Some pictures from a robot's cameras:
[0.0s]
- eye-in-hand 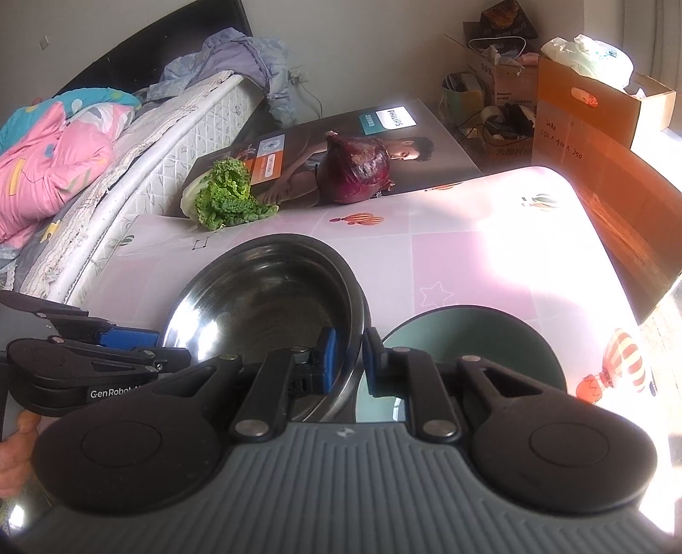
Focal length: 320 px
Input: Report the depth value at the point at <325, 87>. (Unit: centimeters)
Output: 143.6
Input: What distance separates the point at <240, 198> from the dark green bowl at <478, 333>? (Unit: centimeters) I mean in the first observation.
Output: 38.5
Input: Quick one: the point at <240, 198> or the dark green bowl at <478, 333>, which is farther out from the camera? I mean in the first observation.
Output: point at <240, 198>
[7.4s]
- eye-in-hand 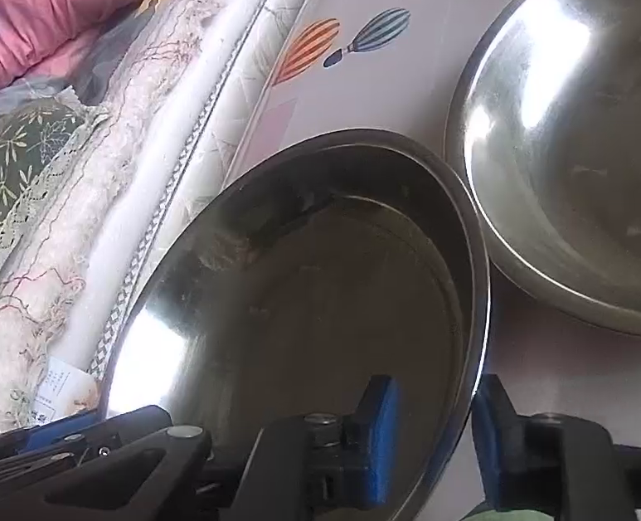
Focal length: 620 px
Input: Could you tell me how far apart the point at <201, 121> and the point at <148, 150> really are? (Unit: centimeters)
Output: 8.3
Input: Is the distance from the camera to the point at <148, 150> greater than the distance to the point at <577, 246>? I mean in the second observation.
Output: Yes
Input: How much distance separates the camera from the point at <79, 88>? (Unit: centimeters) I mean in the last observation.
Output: 68.5
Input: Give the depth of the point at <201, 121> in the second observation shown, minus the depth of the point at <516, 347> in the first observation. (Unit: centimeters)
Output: 37.3
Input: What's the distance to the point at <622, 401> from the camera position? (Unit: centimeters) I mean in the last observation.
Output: 15.6
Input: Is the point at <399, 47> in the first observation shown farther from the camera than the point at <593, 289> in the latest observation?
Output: Yes
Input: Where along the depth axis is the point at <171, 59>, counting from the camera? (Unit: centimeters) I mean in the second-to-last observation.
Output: 122.1
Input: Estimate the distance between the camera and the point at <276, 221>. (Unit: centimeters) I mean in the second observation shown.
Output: 24.4
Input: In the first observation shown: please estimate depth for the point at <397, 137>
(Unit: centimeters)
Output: 52.6
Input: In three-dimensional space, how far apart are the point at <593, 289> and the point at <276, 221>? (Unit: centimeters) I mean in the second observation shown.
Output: 13.0
